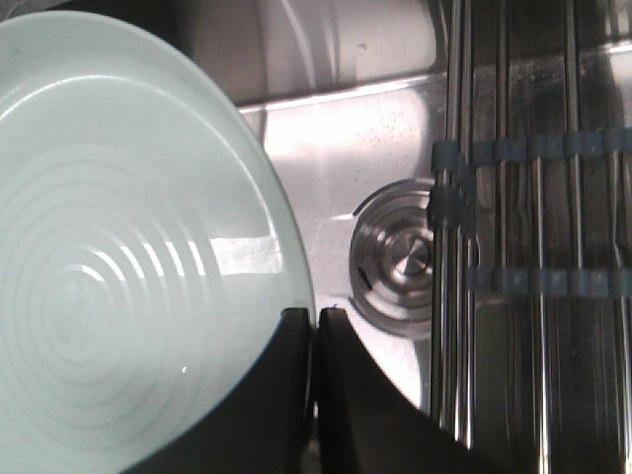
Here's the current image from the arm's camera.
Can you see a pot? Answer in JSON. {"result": false}
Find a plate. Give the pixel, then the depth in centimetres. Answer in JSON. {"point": [119, 248], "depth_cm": 17.1}
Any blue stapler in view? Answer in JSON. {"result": false}
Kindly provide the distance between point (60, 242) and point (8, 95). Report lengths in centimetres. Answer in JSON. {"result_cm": 5.7}
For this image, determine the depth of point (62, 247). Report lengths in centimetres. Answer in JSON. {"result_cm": 17.8}
